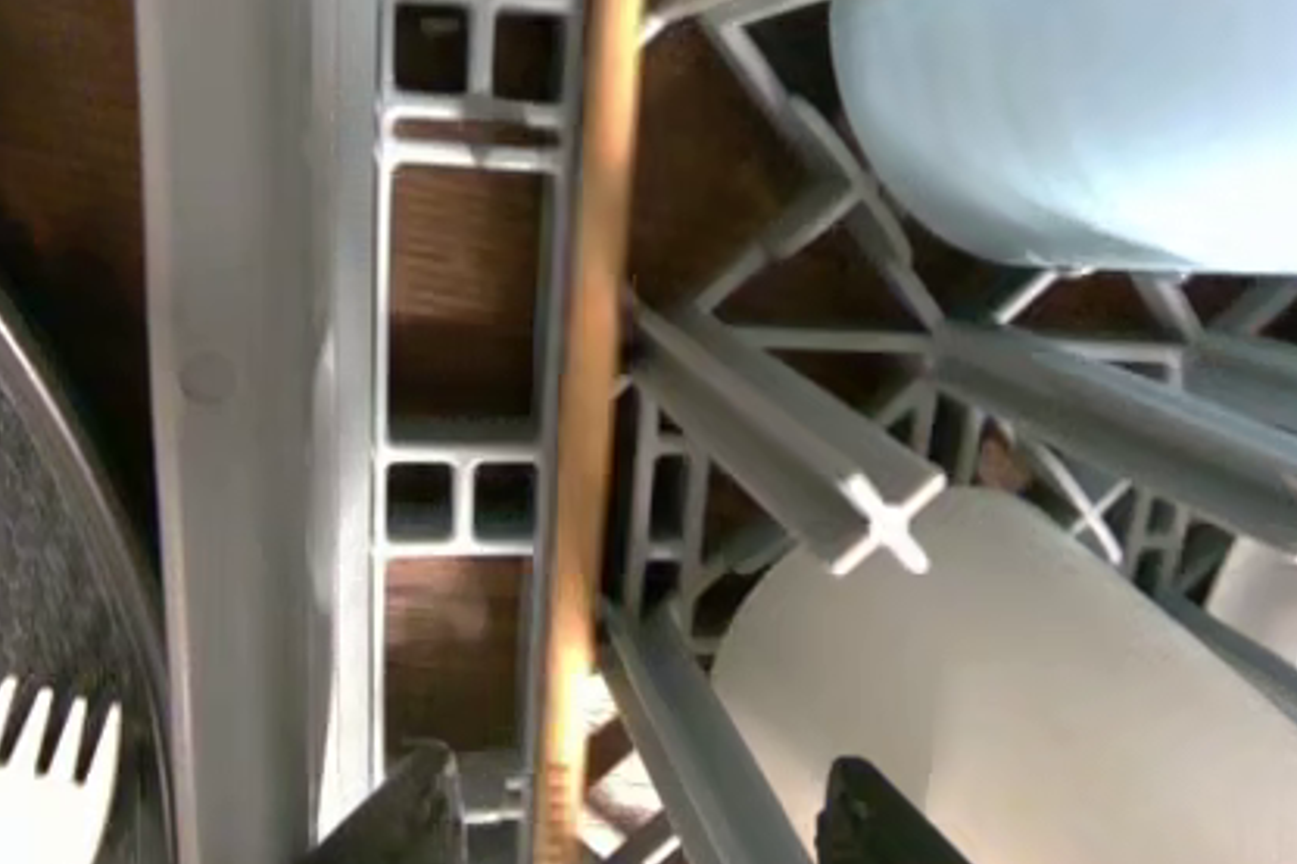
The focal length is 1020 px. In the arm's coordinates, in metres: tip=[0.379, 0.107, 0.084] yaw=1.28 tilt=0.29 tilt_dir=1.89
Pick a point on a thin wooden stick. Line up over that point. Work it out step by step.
Thin wooden stick: at (568, 410)
Spot straight below the gripper: (517, 532)
Error right in the picture ≈ 0.007 m
Error up in the picture ≈ 0.022 m
Picture right, in the arm's axes = (cos(yaw), sin(yaw)) = (cos(1.28), sin(1.28)) = (0.287, 0.958)
Picture up, in the arm's axes = (-sin(yaw), cos(yaw)) = (-0.958, 0.287)
Move = error right · picture right + error up · picture up = 0.007 · (0.287, 0.958) + 0.022 · (-0.958, 0.287) = (-0.019, 0.013) m
Target = tip + move = (0.379, 0.107) + (-0.019, 0.013) = (0.360, 0.120) m
Distance to move = √((-0.019)² + 0.013²) = 0.023 m
Lined up before the move (within 0.02 m)? 0.023 ≥ 0.02, so no
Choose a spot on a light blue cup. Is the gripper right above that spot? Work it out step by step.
Light blue cup: at (1195, 32)
Spot straight below the gripper: (517, 532)
Error right in the picture ≈ 0.052 m
Error up in the picture ≈ 0.070 m
Picture right, in the arm's axes = (cos(yaw), sin(yaw)) = (cos(1.28), sin(1.28)) = (0.287, 0.958)
Picture up, in the arm's axes = (-sin(yaw), cos(yaw)) = (-0.958, 0.287)
Move = error right · picture right + error up · picture up = 0.052 · (0.287, 0.958) + 0.070 · (-0.958, 0.287) = (-0.052, 0.070) m
Target = tip + move = (0.379, 0.107) + (-0.052, 0.070) = (0.327, 0.177) m
Distance to move = √((-0.052)² + 0.070²) = 0.087 m
Lined up (within 0.02 m)? 0.087 ≥ 0.02, so no
